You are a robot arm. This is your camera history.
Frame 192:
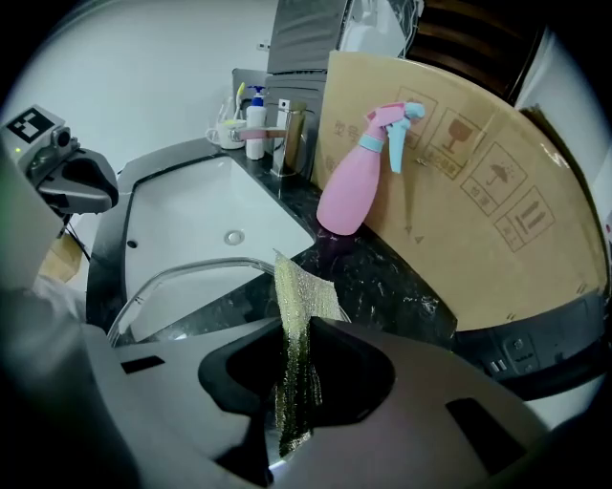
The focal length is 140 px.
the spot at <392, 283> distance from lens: 20.4 cm
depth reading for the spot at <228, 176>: 32.5 cm
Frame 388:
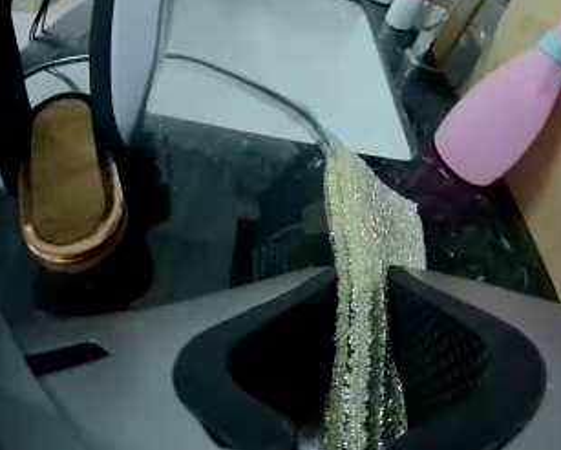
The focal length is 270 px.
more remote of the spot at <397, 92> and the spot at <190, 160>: the spot at <397, 92>
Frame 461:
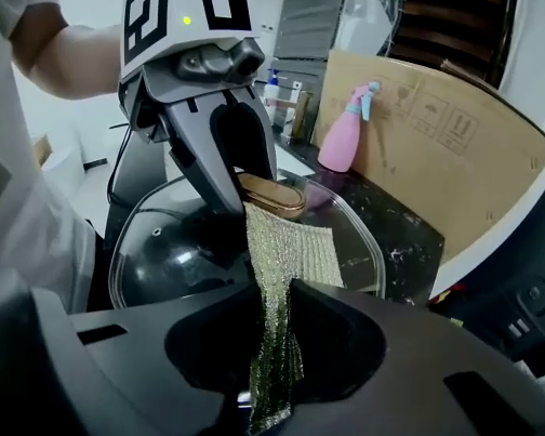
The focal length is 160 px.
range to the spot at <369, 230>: 23.0 cm
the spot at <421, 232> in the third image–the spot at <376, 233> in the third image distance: 12.3 cm
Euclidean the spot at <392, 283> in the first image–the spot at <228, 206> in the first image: 33.0 cm
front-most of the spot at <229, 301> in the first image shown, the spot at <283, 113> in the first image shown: the spot at <229, 301> in the first image shown
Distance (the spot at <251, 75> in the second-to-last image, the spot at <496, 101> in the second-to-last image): 23.4 cm
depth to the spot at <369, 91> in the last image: 22.1 cm
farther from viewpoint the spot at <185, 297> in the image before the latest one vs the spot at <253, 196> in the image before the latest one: the spot at <253, 196> in the image before the latest one
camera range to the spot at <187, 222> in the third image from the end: 22.7 cm
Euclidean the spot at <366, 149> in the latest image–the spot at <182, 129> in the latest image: 38.6 cm
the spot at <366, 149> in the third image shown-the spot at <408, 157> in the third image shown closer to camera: the spot at <408, 157> in the third image shown
